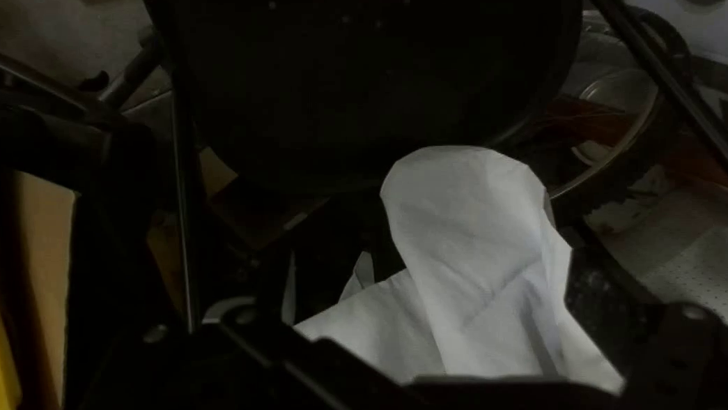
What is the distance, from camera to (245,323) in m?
0.111

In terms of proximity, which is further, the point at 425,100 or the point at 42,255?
the point at 425,100

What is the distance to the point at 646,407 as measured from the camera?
0.082 metres

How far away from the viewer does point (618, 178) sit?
0.911 metres

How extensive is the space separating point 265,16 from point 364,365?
0.428 meters

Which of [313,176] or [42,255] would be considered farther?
[313,176]

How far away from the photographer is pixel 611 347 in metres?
0.141

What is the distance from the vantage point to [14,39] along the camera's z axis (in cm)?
108.3

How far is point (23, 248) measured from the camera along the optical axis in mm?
465

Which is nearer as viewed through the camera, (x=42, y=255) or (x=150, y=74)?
(x=42, y=255)

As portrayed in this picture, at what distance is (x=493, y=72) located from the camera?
53.6 centimetres

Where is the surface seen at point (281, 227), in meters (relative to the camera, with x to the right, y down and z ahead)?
(-0.179, 0.049, 1.094)

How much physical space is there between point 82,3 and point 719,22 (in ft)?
4.241

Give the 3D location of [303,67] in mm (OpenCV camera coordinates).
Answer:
(-59, -133, 488)

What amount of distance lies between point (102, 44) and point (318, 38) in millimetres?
871

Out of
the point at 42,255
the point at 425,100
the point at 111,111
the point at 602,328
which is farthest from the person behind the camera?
the point at 111,111

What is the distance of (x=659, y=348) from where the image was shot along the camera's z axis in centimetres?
10.0

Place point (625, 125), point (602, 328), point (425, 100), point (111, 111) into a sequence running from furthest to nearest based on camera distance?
point (625, 125) > point (111, 111) > point (425, 100) > point (602, 328)

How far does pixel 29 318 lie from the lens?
45.9 centimetres

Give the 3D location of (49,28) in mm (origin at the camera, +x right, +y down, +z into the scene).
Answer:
(-691, -388, 1086)

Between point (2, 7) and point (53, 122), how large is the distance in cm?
67.2

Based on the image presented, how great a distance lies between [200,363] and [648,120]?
0.969 metres

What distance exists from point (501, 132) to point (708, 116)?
20.6 cm
